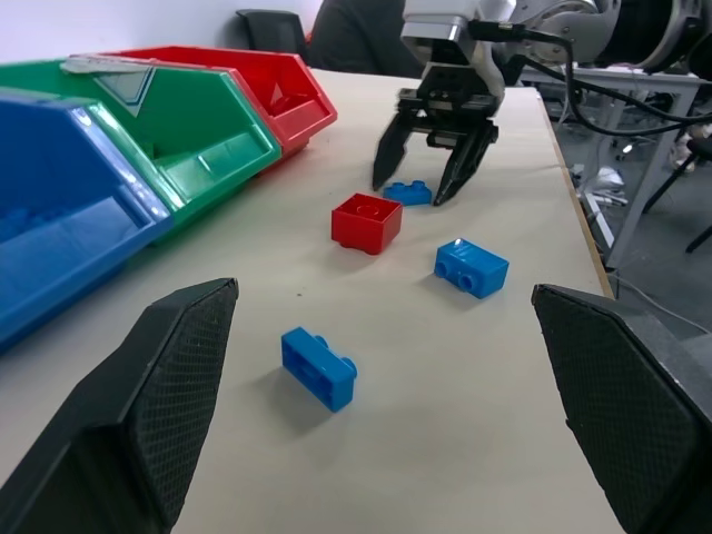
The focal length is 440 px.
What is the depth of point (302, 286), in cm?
22.5
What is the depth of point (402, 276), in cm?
23.7
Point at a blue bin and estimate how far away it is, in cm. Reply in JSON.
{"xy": [80, 211], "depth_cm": 18.3}
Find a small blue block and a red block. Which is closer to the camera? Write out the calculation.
Small blue block: pixel (416, 194), depth ≈ 30.3 cm
Red block: pixel (367, 221), depth ≈ 24.6 cm
Compare the depths: 24.6 < 30.3
Answer: red block
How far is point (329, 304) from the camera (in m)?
0.212
